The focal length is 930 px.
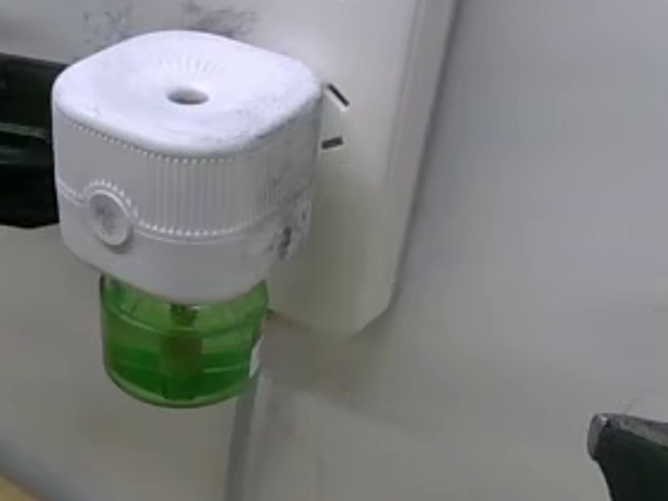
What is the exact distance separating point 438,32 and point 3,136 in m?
0.115

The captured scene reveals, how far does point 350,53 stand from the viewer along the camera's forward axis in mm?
243

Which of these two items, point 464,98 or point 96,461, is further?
point 96,461

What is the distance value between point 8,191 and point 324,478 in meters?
0.165

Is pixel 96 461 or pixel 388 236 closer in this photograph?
pixel 388 236

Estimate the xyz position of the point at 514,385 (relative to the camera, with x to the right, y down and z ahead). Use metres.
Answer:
(0.053, 0.041, 0.284)

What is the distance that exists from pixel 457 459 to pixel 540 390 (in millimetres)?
42

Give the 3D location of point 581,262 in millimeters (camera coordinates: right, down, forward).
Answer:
(66, 4, 262)

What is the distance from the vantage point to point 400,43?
0.236 metres

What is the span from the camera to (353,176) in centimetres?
25.7

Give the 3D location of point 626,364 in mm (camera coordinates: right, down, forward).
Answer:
(80, 32, 266)

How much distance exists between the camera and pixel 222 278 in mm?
208

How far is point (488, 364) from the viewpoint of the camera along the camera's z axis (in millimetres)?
286

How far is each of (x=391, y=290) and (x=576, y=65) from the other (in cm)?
7.6

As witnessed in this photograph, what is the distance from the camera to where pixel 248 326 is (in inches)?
9.19

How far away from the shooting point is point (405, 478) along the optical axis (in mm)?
322

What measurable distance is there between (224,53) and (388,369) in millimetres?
127

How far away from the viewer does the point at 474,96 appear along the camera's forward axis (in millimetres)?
260

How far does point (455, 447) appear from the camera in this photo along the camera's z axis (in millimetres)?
304

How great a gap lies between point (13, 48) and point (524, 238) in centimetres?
19.7
